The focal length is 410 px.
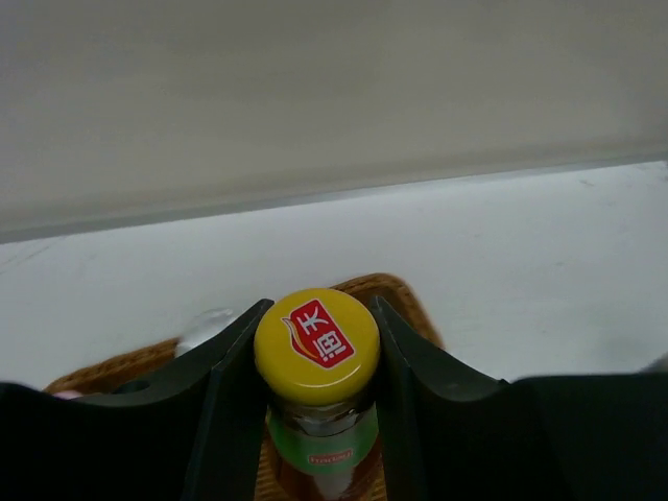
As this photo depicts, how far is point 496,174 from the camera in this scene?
56.3 centimetres

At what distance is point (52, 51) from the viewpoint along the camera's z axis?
0.40 m

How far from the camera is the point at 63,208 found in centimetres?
60.0

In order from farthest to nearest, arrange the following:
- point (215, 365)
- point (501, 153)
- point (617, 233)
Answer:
point (501, 153)
point (617, 233)
point (215, 365)

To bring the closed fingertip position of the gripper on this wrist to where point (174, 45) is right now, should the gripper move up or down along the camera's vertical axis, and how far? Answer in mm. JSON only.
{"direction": "up", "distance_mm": 227}

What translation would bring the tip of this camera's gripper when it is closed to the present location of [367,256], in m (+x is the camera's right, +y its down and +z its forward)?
(0.045, -0.017, 0.366)

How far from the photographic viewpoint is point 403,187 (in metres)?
0.57

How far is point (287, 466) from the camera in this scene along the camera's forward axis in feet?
0.40

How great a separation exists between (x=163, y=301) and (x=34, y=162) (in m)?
0.25

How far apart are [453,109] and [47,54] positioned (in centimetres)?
43.8

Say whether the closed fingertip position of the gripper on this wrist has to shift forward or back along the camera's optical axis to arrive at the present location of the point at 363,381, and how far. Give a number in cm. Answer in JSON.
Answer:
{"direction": "back", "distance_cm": 4.9}

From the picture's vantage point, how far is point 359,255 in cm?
51.7

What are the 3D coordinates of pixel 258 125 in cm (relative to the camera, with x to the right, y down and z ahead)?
(-9.3, -15.5, 49.4)

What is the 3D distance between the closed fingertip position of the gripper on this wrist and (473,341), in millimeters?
335

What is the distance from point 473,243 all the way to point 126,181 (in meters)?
0.47

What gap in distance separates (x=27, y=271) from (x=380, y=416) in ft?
2.13

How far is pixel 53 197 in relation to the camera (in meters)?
0.58

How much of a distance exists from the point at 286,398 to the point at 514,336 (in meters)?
0.40

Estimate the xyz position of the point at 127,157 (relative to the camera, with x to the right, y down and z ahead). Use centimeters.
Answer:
(-26.8, -12.5, 52.5)

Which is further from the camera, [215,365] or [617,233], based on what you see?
[617,233]

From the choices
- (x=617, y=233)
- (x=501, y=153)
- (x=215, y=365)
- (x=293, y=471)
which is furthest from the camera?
(x=501, y=153)

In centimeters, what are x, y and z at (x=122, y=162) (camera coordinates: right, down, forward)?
(-27.8, -12.0, 53.2)

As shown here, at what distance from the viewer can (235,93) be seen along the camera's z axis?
45.4 centimetres

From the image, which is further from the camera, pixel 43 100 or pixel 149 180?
pixel 149 180

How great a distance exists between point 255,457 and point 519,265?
0.45 metres

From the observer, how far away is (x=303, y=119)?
19.30 inches

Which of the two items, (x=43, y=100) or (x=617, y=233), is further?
(x=617, y=233)
